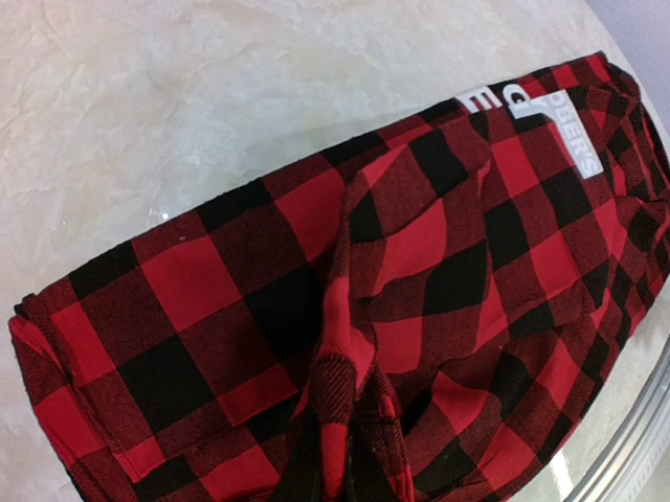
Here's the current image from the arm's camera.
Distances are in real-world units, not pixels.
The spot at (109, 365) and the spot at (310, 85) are 205 mm apart.
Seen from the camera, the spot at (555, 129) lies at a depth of 236 mm.
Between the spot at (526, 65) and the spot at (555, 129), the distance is 96 mm.
